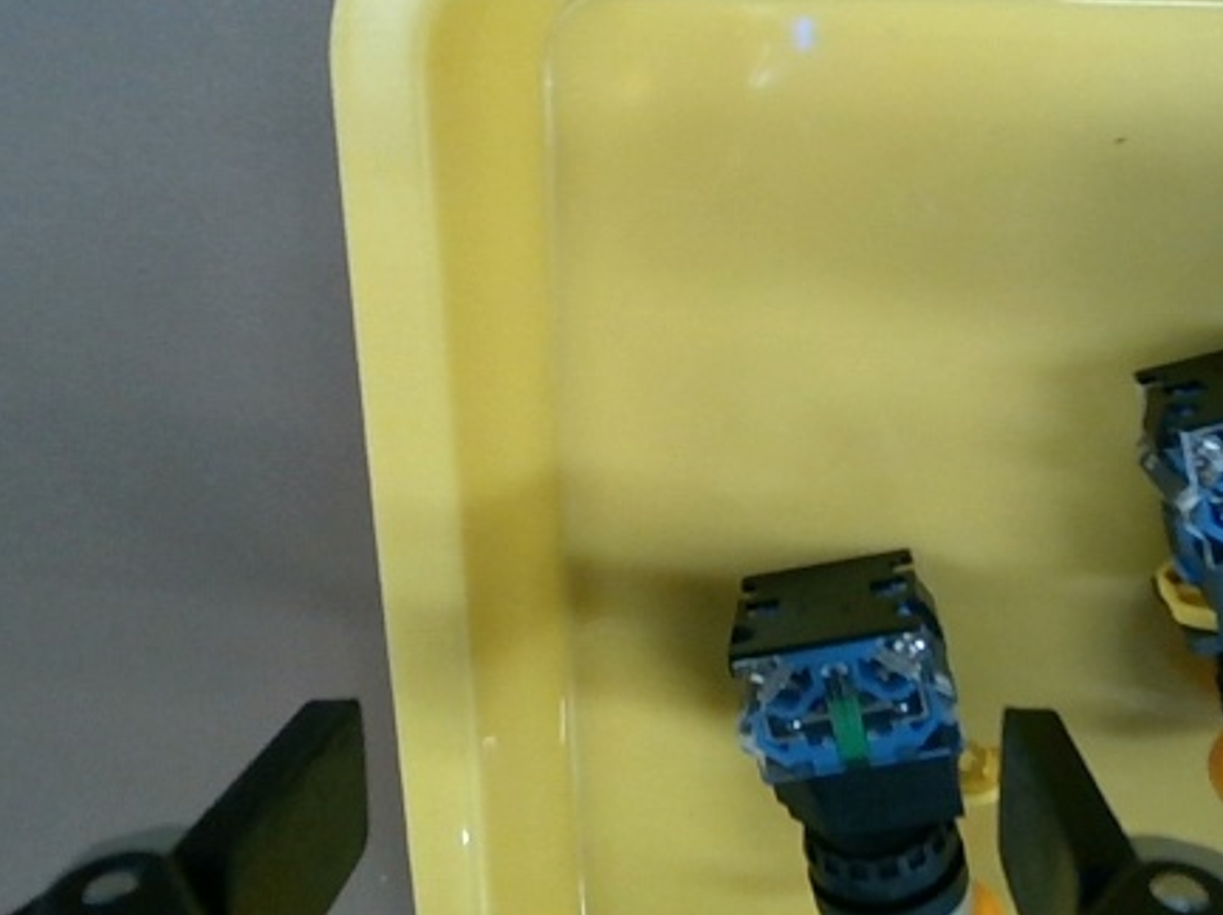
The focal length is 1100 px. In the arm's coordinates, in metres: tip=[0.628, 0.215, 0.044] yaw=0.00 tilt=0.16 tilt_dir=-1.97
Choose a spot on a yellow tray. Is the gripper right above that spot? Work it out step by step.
Yellow tray: pixel (803, 145)
Going straight down, the gripper lands at: (719, 586)
Error right in the picture ≈ 0.016 m
Error up in the picture ≈ 0.083 m
Picture right, in the arm's axes = (cos(yaw), sin(yaw)) = (cos(0.00), sin(0.00)) = (1.000, 0.000)
Picture up, in the arm's axes = (-sin(yaw), cos(yaw)) = (0.000, 1.000)
Move = error right × picture right + error up × picture up = 0.016 × (1.000, 0.000) + 0.083 × (0.000, 1.000) = (0.016, 0.083) m
Target = tip + move = (0.628, 0.215) + (0.016, 0.083) = (0.644, 0.298) m
Distance to move = √(0.016² + 0.083²) = 0.085 m
Lined up (within 0.02 m)? 0.085 ≥ 0.02, so no
